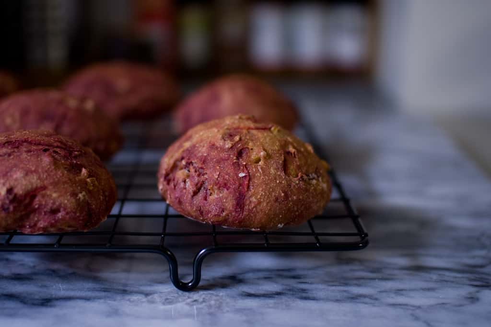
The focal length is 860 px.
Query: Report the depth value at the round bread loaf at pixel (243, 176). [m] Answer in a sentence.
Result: The depth of the round bread loaf at pixel (243, 176) is 0.447m.
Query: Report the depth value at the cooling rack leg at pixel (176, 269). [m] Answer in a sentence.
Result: The depth of the cooling rack leg at pixel (176, 269) is 0.422m.
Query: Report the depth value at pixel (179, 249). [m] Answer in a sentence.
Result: The depth of pixel (179, 249) is 0.475m.
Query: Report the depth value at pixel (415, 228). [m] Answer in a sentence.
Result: The depth of pixel (415, 228) is 0.518m.
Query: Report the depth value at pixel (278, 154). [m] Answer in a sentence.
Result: The depth of pixel (278, 154) is 0.459m.
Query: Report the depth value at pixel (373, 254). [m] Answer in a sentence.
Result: The depth of pixel (373, 254) is 0.479m.
